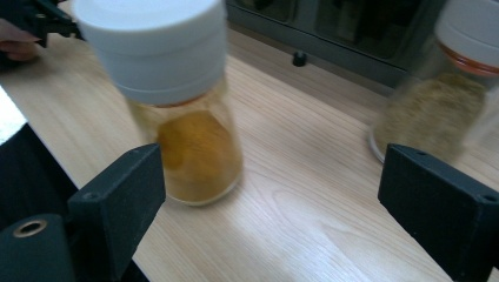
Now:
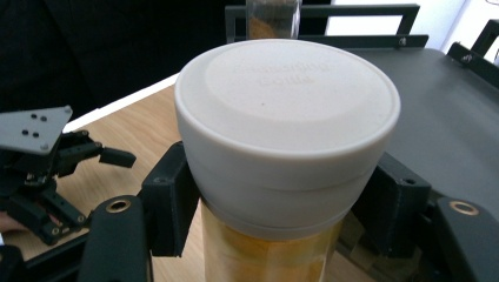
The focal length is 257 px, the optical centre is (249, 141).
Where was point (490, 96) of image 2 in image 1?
out of view
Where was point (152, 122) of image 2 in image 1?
out of view
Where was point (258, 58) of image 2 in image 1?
out of view
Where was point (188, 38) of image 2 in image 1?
out of view
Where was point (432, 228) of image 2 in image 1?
on the gripper
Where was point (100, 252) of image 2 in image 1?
on the gripper
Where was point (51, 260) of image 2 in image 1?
on the gripper
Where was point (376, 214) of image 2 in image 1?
on the gripper
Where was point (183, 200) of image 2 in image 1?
on the gripper
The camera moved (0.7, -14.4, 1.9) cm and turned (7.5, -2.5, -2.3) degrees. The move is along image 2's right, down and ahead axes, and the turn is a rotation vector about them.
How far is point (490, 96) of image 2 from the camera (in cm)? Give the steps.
In image 1: out of view, so can't triangulate
Depth by eye ≈ 25.2 cm
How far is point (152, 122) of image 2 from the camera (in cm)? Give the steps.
In image 1: out of view, so can't triangulate
Depth by eye ≈ 40.3 cm
